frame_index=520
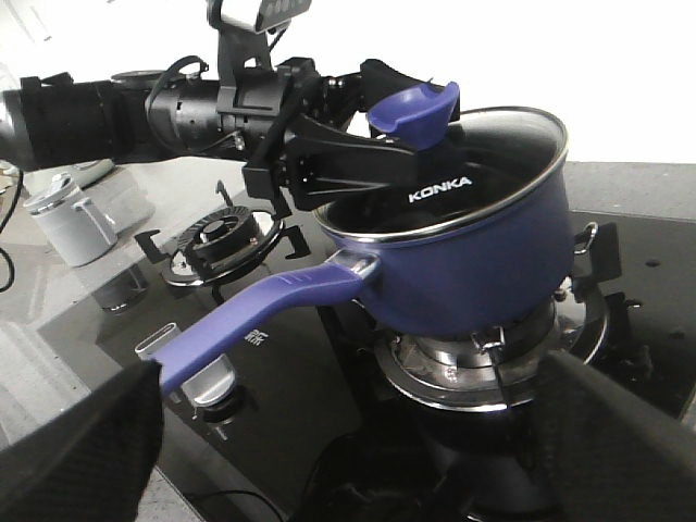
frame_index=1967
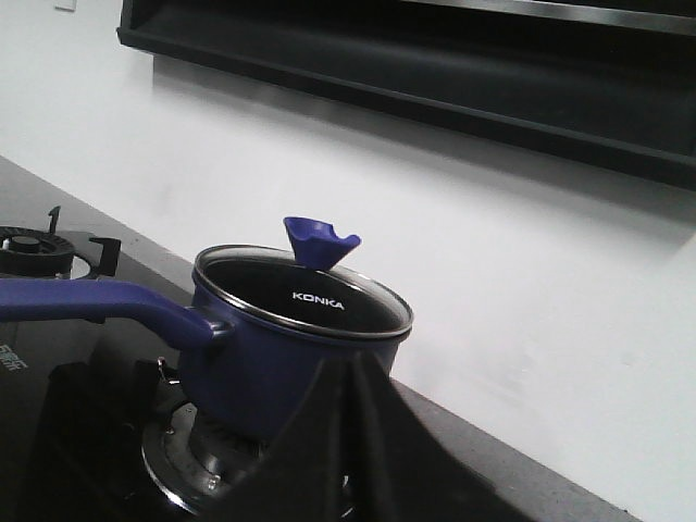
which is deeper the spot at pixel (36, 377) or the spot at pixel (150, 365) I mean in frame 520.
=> The spot at pixel (36, 377) is further.
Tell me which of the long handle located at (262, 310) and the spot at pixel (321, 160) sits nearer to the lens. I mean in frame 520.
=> I'd say the long handle located at (262, 310).
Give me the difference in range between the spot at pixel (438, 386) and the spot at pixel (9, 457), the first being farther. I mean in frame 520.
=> That's about 0.310 m.
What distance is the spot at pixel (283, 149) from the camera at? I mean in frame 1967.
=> About 0.769 m from the camera.
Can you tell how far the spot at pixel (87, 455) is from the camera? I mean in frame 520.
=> Maybe 0.076 m.
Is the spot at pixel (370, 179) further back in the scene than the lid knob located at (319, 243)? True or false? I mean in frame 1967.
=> true
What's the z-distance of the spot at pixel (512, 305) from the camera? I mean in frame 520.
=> Approximately 0.302 m.
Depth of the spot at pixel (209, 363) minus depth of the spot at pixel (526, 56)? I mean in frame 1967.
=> Close to -0.201 m.
